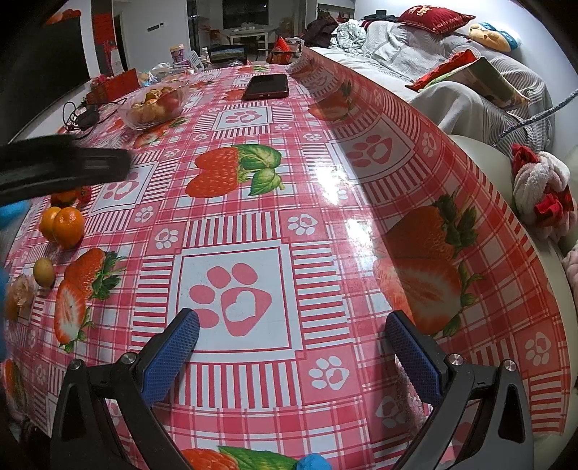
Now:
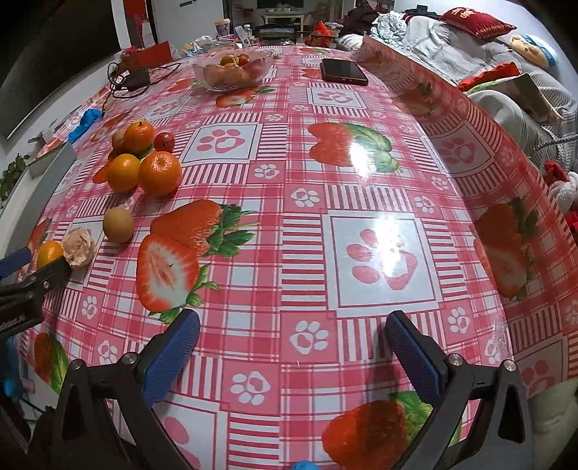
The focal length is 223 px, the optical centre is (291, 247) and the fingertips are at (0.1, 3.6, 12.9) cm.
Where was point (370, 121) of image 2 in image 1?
[268, 136]
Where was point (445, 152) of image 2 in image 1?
[356, 155]
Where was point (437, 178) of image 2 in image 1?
[333, 188]
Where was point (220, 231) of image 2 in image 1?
[101, 276]
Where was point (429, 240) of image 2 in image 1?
[296, 272]
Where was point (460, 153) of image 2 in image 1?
[374, 152]
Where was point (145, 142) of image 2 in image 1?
[70, 193]
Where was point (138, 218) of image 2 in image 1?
[58, 265]
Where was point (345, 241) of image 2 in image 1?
[190, 282]
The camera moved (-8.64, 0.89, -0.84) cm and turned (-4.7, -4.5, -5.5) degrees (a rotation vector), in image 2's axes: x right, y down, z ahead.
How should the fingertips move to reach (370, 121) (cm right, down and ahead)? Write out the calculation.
In image 1: (268, 136)
Lens distortion: too large to triangulate
Estimated depth ≈ 21.7 cm
Right of the camera ≈ 9.1 cm
Down from the camera ≈ -14.6 cm
From the fingertips = (right, down, depth) - fingertips = (9.1, -14.6, 21.7) - (0.1, 3.6, 12.9) = (9.0, -18.2, 8.8) cm
Is that point where the fingertips would close? no
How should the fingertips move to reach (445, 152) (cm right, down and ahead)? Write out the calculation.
In image 1: (356, 155)
Lens distortion: too large to triangulate
Estimated depth ≈ 18.7 cm
Right of the camera ≈ 17.1 cm
Down from the camera ≈ -10.5 cm
From the fingertips = (right, down, depth) - fingertips = (17.1, -10.5, 18.7) - (0.1, 3.6, 12.9) = (17.0, -14.1, 5.8) cm
Is that point where the fingertips would close? no
